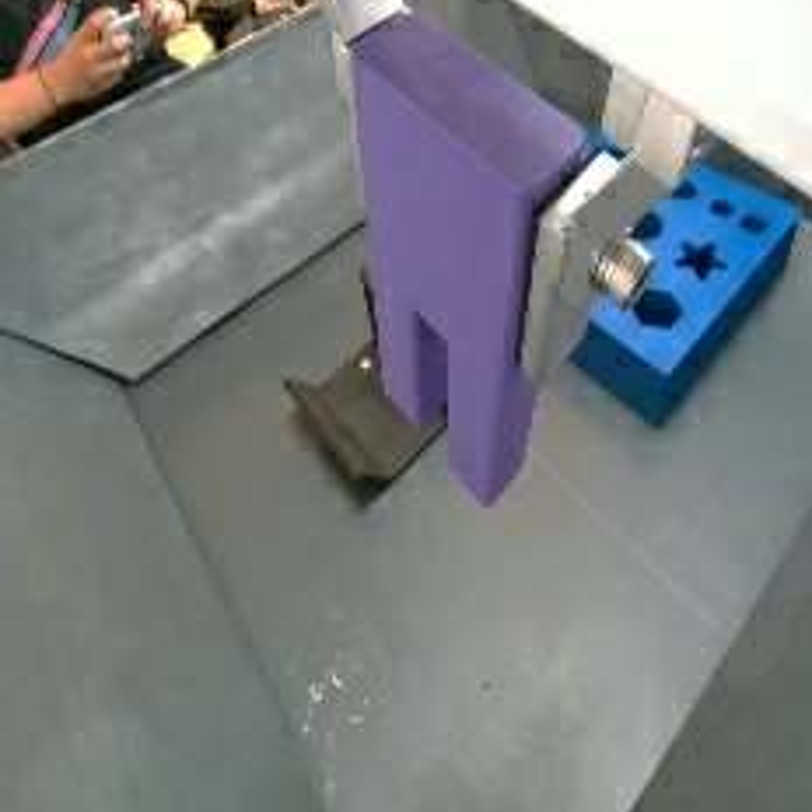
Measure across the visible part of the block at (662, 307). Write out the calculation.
Real size ≈ 23.3 cm
Edges: (604, 382), (756, 190)
Size in pixels = √((756 − 604)² + (382 − 190)²) = 245 px
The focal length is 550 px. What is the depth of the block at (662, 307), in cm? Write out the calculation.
Depth = focal length × real size ÷ size in pixels = 550 × 23.3 ÷ 245 = 52.3 cm
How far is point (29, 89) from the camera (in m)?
1.011
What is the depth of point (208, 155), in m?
0.633
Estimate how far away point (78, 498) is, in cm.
42.0
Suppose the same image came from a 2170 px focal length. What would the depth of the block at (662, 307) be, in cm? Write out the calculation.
Depth = focal length × real size ÷ size in pixels = 2170 × 23.3 ÷ 245 = 206.4 cm
